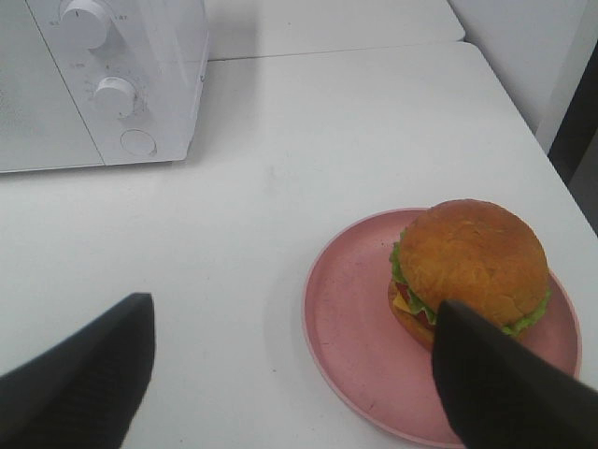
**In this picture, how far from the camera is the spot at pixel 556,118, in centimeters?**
57.5 cm

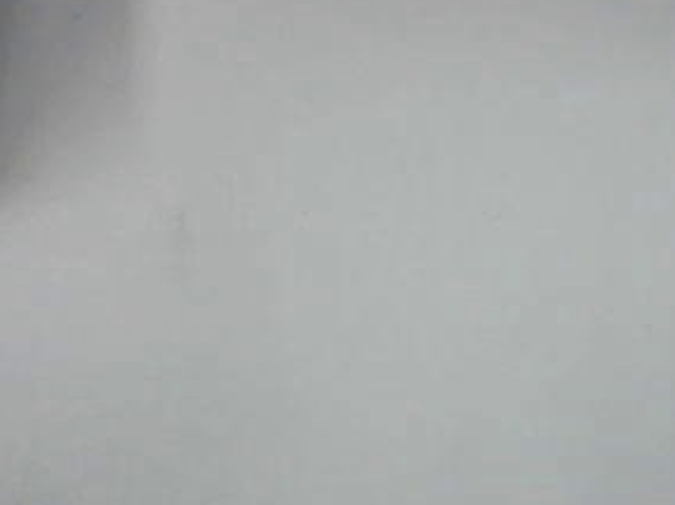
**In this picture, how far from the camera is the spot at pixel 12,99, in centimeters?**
60.1 cm

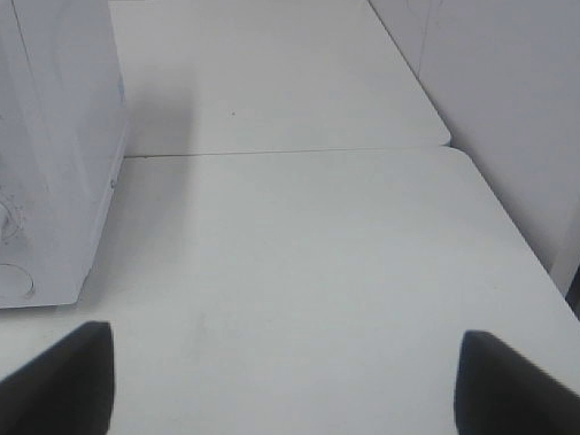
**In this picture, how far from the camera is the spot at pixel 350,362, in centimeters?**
43.2 cm

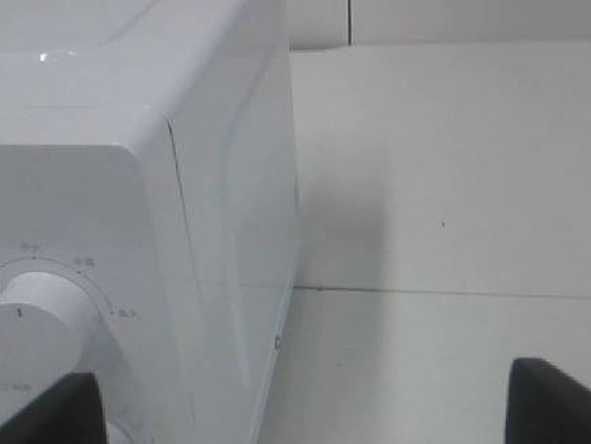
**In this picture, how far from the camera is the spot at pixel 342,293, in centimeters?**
47.9 cm

